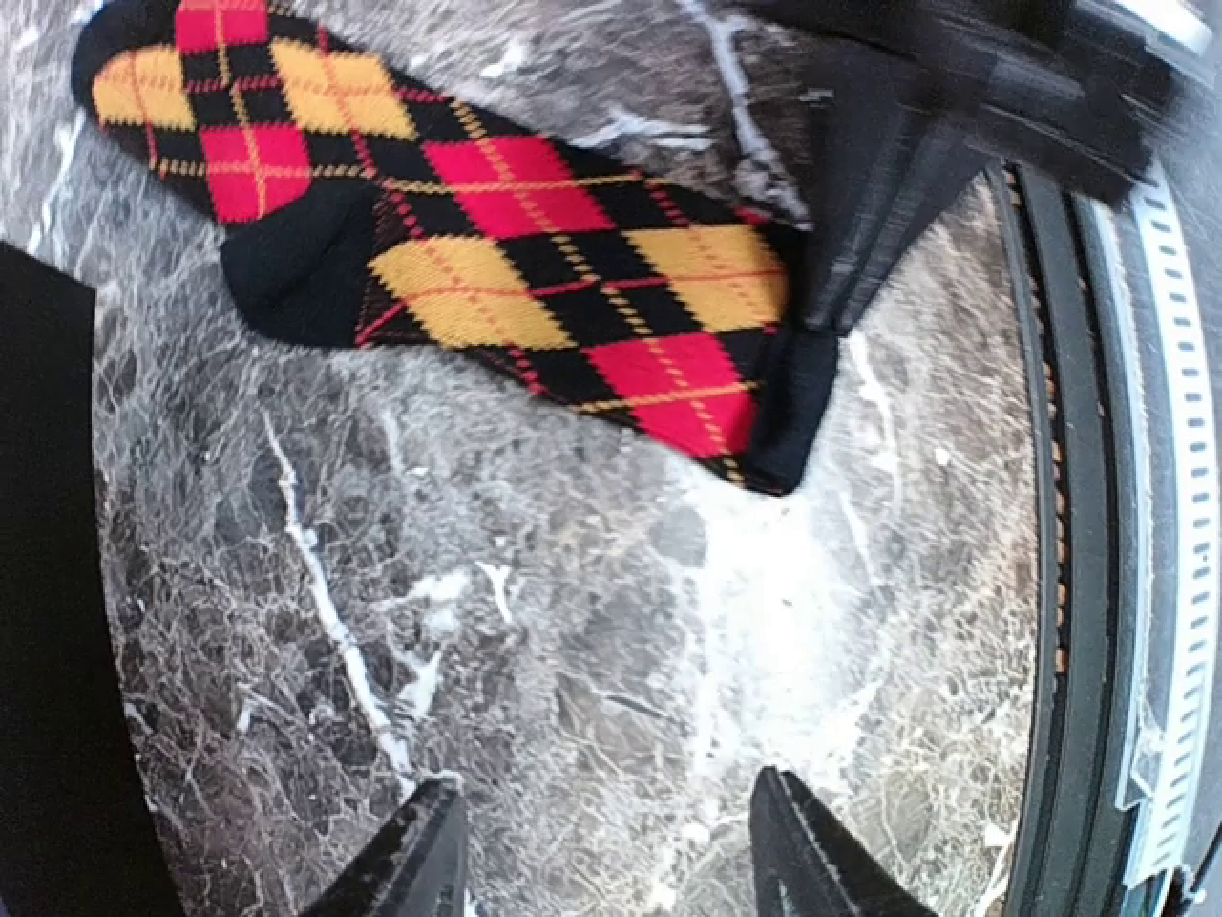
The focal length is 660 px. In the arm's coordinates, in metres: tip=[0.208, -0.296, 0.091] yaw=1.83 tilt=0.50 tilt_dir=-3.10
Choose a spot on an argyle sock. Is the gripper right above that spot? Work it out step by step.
Argyle sock: pixel (396, 214)
Where the gripper would land: (573, 681)
Offset right in the picture ≈ -0.050 m
Offset up in the picture ≈ 0.129 m
Picture right, in the arm's axes = (cos(yaw), sin(yaw)) = (cos(1.83), sin(1.83)) = (-0.256, 0.967)
Picture up, in the arm's axes = (-sin(yaw), cos(yaw)) = (-0.967, -0.256)
Move = offset right × picture right + offset up × picture up = -0.050 × (-0.256, 0.967) + 0.129 × (-0.967, -0.256) = (-0.112, -0.081) m
Goal = tip + move = (0.208, -0.296) + (-0.112, -0.081) = (0.096, -0.377) m
Distance to move = √((-0.112)² + (-0.081)²) = 0.138 m
Lined up (within 0.02 m)? 0.138 ≥ 0.02, so no
